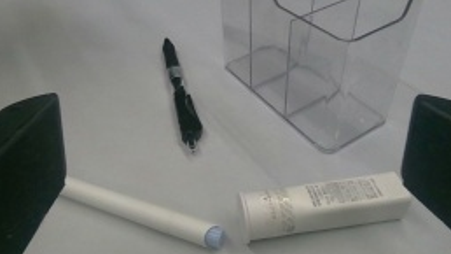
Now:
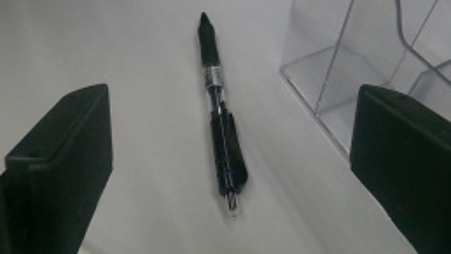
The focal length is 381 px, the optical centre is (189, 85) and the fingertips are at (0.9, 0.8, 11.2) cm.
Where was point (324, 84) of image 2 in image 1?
[250, 66]
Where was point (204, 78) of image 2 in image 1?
[169, 76]
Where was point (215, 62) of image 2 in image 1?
[176, 64]
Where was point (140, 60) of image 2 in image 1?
[119, 73]
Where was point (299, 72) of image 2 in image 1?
[237, 65]
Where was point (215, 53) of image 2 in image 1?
[176, 59]
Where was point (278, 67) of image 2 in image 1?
[224, 65]
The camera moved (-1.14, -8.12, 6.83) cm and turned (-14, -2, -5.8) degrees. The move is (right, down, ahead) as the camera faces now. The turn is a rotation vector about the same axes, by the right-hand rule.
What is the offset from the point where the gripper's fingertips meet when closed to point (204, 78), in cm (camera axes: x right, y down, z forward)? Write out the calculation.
In image 1: (169, 76)
Lens distortion: small
With the camera's turn undone = (169, 76) rotated by (14, 2, 5.8) degrees = (188, -21)
Shift in y = -21 − 78 = -99 px
Pixels from centre = -21 − 85 = -106 px
Depth = (focal length × move down − pixels from centre × move ahead) / shift = (381 × (-8.12) − (-106) × 6.83) / (-99) = (-3093.72 − (-723.98)) / (-99) = -2369.74 / (-99) = 23.9 cm
Right of the camera = (x − centre x) × depth / focal length = (204 − 189) × 23.9 / 381 = 0.9 cm
Down from the camera = (y − centre y) × depth / focal length = (78 − 85) × 23.9 / 381 = -0.4 cm
Offset = (right, down, depth) − fingertips = (0.9, -0.4, 23.9) − (0.9, 0.8, 11.2) = (0.0, -1.2, 12.7) cm
Would the fingertips close on that exact spot? no
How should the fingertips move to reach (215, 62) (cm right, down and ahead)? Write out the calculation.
In image 1: (176, 64)
Lens distortion: small
With the camera's turn undone = (176, 64) rotated by (14, 2, 5.8) degrees = (196, -33)
Shift in y = -33 − 62 = -95 px
Pixels from centre = -33 − 85 = -118 px
Depth = (focal length × move down − pixels from centre × move ahead) / shift = (381 × (-8.12) − (-118) × 6.83) / (-95) = (-3093.72 − (-805.94)) / (-95) = -2287.78 / (-95) = 24.1 cm
Right of the camera = (x − centre x) × depth / focal length = (215 − 189) × 24.1 / 381 = 1.6 cm
Down from the camera = (y − centre y) × depth / focal length = (62 − 85) × 24.1 / 381 = -1.5 cm
Offset = (right, down, depth) − fingertips = (1.6, -1.5, 24.1) − (0.9, 0.8, 11.2) = (0.7, -2.3, 12.9) cm
Would the fingertips close on that exact spot? no
